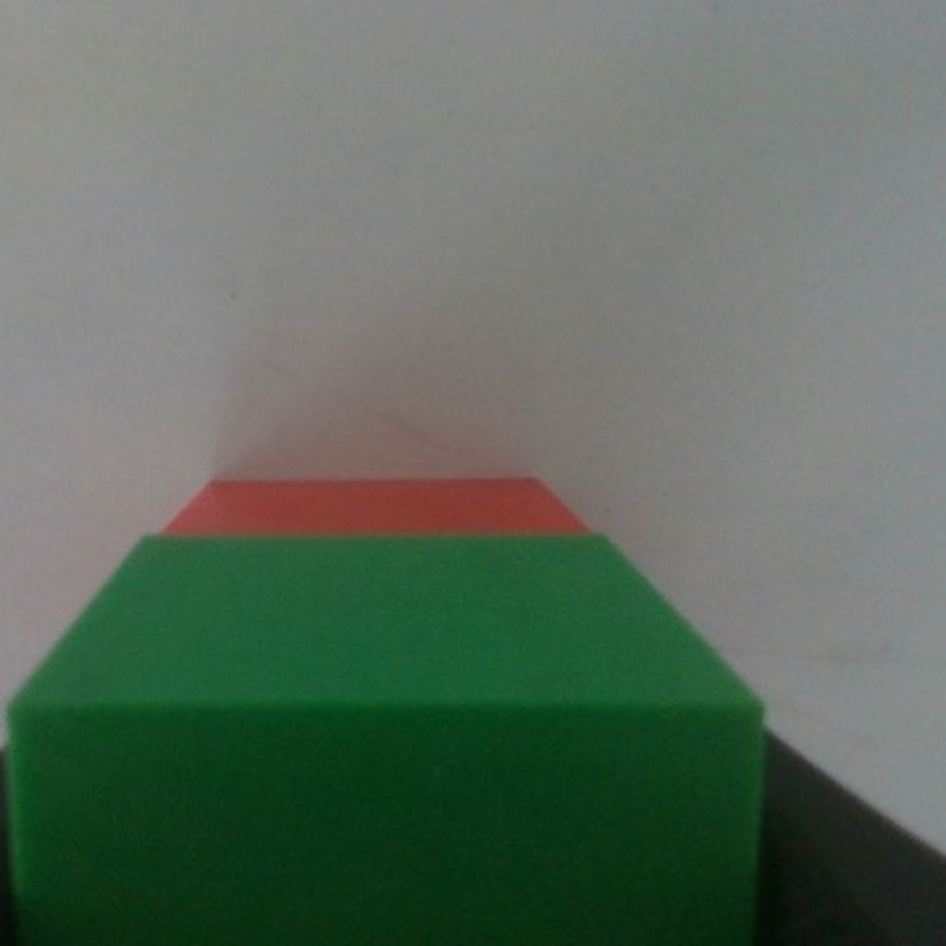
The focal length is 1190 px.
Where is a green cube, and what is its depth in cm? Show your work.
Location: (377, 739)
Endpoints: (11, 741), (760, 741)
Span in the image = 760 − 11 = 749 px
Physical span ≈ 5.3 cm
Distance from the camera = focal length × physical span ÷ span in the image = 1190 × 5.3 ÷ 749 = 8.4 cm
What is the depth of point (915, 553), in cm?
17.6
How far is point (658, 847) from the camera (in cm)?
8.5
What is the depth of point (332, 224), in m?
0.172
